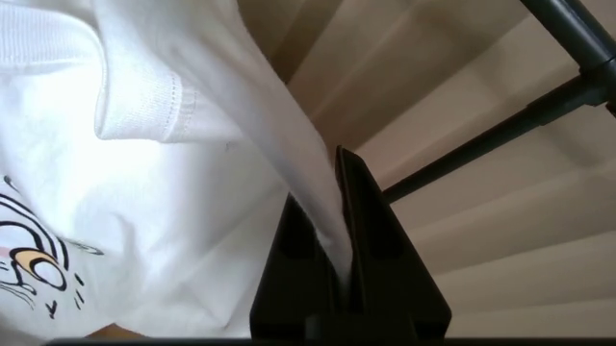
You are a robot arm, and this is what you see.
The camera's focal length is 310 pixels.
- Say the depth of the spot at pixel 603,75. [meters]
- 0.209 meters.
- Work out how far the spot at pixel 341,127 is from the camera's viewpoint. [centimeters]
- Looks like 62.0 centimeters.
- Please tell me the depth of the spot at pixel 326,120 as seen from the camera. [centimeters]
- It's roughly 63.3 centimeters from the lens.
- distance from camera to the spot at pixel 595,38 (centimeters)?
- The depth is 20.2 centimeters.
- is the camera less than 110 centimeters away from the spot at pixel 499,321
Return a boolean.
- true
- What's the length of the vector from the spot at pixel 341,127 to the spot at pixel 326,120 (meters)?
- 0.034 meters
